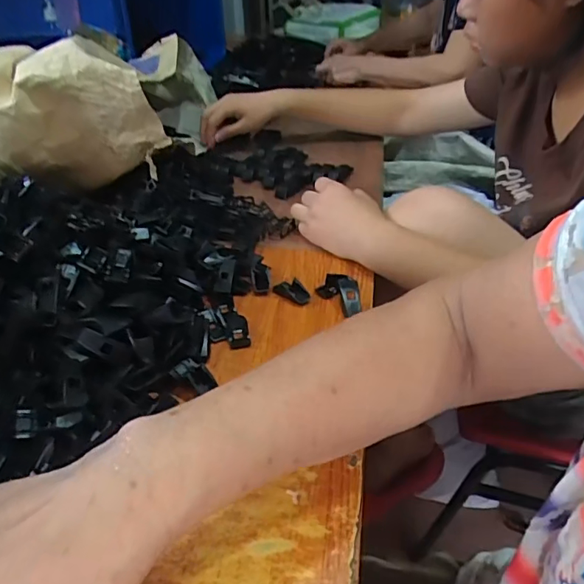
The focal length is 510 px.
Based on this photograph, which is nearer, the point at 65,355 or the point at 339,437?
the point at 339,437

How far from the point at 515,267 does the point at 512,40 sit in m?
0.473

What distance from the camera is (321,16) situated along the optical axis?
2.345 metres

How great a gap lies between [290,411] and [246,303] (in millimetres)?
258

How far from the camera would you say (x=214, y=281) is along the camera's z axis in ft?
1.677

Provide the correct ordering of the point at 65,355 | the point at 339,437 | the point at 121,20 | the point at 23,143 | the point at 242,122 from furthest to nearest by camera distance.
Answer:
1. the point at 121,20
2. the point at 242,122
3. the point at 23,143
4. the point at 65,355
5. the point at 339,437

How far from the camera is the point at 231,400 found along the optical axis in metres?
0.256

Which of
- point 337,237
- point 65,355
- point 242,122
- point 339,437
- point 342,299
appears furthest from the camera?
point 242,122

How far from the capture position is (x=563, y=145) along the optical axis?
2.122 feet

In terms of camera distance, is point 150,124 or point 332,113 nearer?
point 150,124

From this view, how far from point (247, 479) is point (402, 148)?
1.170m

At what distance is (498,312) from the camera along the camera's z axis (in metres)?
0.276

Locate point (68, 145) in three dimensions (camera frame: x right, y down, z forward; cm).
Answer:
(-28.3, -18.5, 65.1)

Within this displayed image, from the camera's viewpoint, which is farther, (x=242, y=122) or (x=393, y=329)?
(x=242, y=122)

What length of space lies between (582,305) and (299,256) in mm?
361

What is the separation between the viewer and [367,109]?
3.008 feet

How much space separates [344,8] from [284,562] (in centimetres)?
252.3

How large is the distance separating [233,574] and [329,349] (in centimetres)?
13.8

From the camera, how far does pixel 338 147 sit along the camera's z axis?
0.977m

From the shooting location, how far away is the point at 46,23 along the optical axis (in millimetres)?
1173

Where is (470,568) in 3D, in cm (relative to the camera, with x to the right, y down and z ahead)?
(14.8, 22.8, 42.6)

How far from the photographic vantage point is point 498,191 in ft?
2.417

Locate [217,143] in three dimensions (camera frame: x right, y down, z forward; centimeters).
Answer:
(-13.0, -25.8, 89.4)
